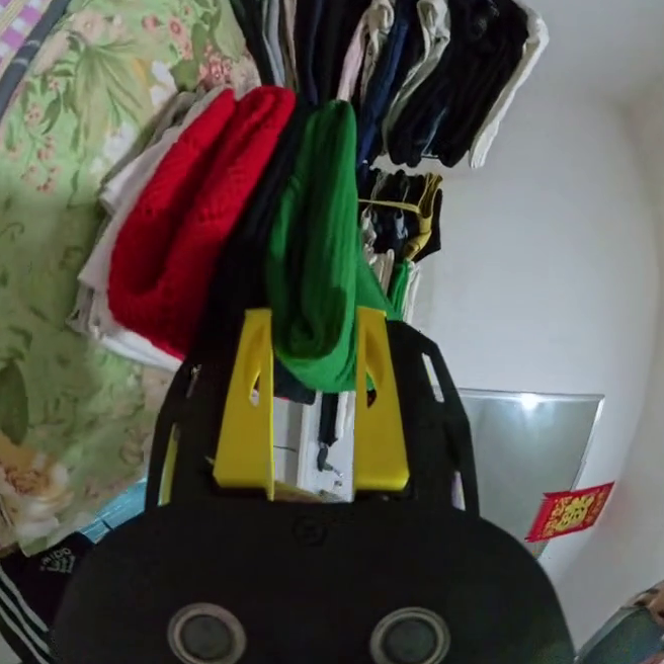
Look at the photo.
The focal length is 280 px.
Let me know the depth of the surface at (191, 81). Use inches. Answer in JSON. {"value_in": 7}
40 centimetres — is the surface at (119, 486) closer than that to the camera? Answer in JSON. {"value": true}
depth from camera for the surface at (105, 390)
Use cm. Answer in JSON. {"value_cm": 17}
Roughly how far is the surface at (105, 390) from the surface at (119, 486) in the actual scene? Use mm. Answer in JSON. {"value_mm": 130}
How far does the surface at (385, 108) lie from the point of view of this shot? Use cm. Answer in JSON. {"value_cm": 40}
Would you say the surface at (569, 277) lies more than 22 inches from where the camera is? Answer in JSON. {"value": true}
